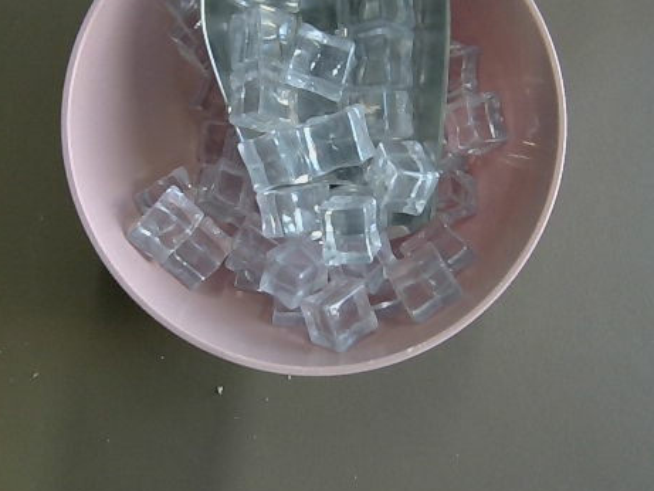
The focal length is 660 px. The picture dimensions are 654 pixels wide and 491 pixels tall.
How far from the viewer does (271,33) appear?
26.8 centimetres

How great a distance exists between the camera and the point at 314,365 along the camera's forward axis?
25.8 cm

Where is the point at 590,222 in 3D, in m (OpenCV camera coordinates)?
(0.141, -0.013, 0.356)

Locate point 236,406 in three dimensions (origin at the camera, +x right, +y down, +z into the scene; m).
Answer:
(-0.048, 0.085, 0.350)

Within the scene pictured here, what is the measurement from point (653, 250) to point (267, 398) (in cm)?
22.0

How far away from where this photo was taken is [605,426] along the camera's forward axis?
355mm

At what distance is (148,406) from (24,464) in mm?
72

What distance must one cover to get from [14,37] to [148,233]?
16.1 cm

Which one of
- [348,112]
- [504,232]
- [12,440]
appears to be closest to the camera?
[348,112]

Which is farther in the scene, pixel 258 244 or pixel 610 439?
pixel 610 439

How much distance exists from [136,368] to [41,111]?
0.489 ft

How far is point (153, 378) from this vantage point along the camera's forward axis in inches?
13.74

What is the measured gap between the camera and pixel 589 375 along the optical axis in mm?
355

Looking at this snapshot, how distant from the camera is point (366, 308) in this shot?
0.280 meters

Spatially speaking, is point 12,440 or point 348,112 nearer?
point 348,112

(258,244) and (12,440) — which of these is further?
(12,440)

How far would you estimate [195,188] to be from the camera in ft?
1.019

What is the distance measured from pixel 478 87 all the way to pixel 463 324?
0.121 metres

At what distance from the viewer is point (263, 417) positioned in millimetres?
350

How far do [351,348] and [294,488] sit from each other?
0.380 ft

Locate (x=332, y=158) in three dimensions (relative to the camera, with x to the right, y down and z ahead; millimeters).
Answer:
(2, -35, 264)

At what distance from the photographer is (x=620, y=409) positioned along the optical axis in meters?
0.355

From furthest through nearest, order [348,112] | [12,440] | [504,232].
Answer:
[12,440] → [504,232] → [348,112]
